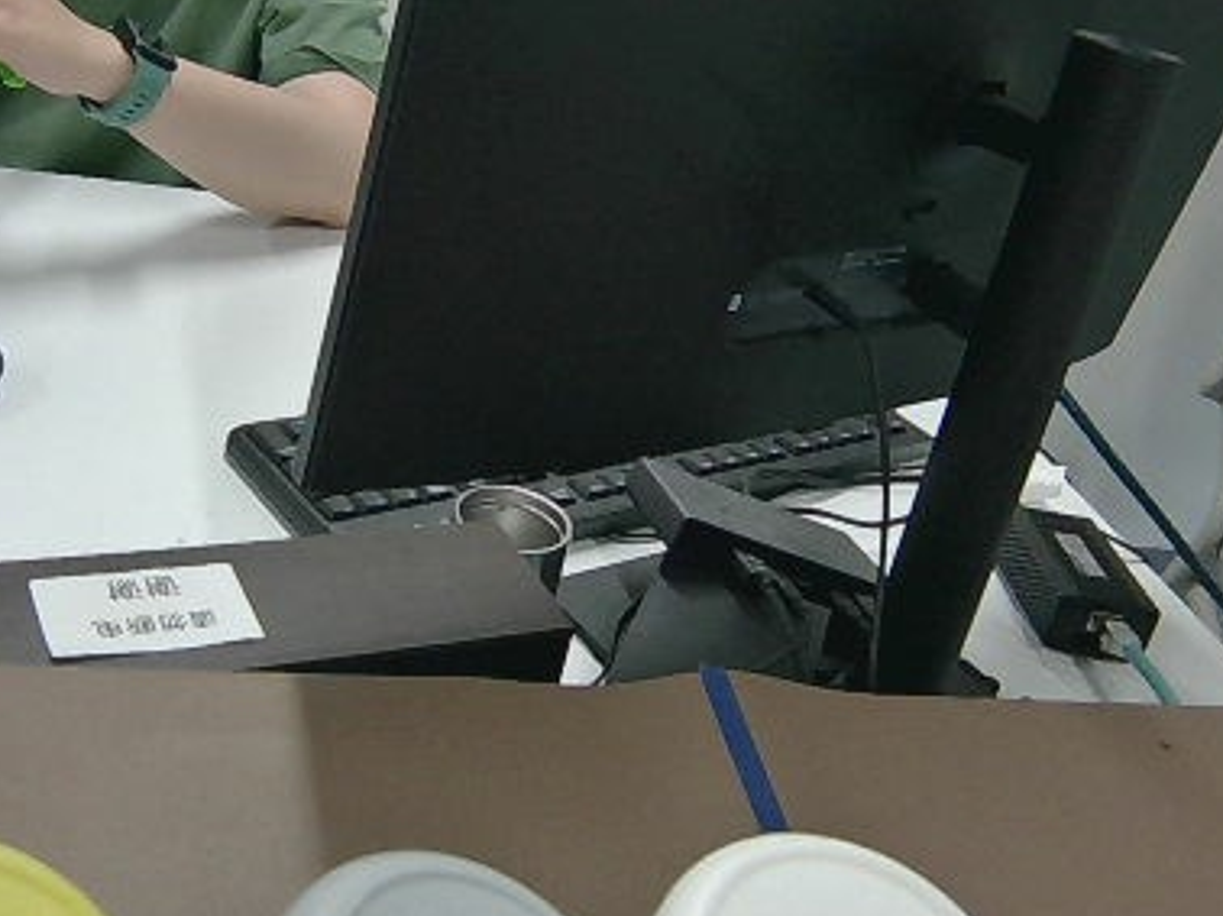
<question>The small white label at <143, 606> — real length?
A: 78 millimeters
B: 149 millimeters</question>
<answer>A</answer>
